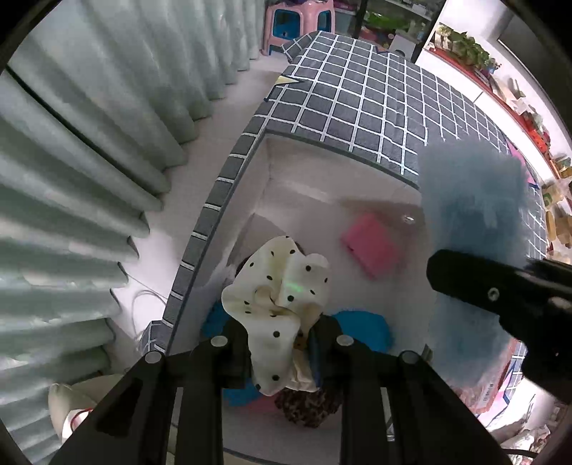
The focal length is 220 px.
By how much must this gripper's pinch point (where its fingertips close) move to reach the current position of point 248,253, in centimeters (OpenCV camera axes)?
(-4.1, -2.2, 12.9)

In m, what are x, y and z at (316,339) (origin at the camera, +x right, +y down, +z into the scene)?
(0.014, 0.039, 0.083)

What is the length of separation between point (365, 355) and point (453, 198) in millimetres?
69

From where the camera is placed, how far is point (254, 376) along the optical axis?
0.07 metres

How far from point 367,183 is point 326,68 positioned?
290mm

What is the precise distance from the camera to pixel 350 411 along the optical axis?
4.6 cm

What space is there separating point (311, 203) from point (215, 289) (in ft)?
0.50

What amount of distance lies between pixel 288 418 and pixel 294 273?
0.21 m

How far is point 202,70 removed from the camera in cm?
66.7

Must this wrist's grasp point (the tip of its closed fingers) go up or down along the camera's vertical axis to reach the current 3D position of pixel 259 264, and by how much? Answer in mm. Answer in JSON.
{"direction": "up", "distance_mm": 25}

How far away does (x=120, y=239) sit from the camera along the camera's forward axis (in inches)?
26.51

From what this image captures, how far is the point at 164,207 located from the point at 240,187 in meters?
0.80

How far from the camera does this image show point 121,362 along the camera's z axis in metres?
0.72

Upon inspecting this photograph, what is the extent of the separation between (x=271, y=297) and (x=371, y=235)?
197 millimetres

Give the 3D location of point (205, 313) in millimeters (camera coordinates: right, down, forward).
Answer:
(-80, 73, 209)

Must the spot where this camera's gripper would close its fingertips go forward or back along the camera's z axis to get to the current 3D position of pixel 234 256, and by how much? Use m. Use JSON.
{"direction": "forward", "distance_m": 0.118}

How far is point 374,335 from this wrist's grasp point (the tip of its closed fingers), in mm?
107

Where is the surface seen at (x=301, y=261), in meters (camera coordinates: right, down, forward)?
(0.008, 0.008, 0.095)

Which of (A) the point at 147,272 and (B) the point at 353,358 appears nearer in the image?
(B) the point at 353,358

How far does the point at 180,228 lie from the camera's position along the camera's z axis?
2.669 feet

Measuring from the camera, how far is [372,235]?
0.820ft

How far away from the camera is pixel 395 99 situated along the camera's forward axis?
304 mm

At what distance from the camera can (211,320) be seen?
21.5cm

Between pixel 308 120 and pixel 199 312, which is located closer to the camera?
pixel 199 312

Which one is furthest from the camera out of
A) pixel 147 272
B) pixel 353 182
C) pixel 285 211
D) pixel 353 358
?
pixel 147 272

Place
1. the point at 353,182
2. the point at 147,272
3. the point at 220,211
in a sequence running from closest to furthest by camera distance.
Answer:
the point at 220,211 < the point at 353,182 < the point at 147,272

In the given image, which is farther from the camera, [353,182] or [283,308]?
[353,182]
